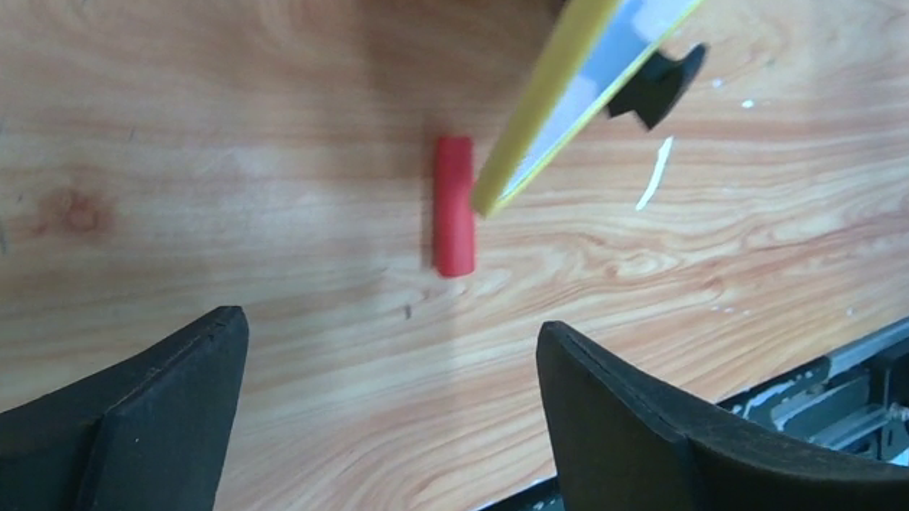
Within 0.87 centimetres, is the end effector aimed at the red marker cap? Return a boolean. False
Suppose you drive the end effector forward by 2 centimetres. Would you still come up short of the red marker cap? Return a boolean. True
